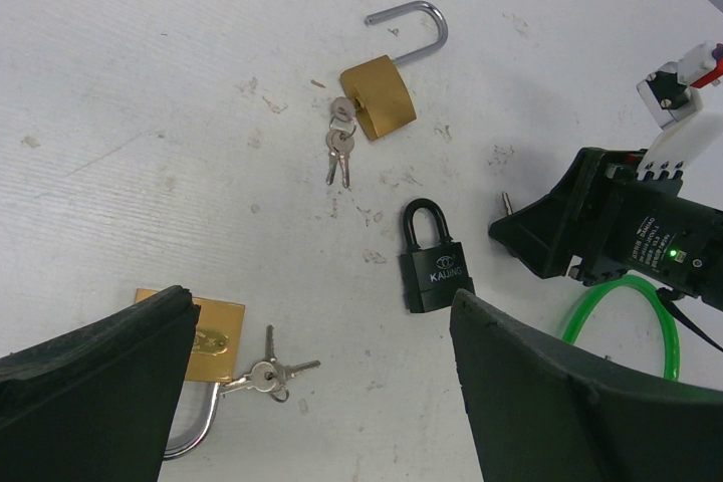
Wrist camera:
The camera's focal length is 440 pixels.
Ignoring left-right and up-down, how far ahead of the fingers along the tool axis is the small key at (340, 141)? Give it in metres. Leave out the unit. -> 0.193
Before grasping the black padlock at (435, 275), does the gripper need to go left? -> no
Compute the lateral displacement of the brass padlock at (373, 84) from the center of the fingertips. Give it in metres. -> right 0.032
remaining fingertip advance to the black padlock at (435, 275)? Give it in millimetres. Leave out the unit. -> 115
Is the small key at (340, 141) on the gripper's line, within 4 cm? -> no
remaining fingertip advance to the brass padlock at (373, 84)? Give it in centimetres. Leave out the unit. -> 22.7
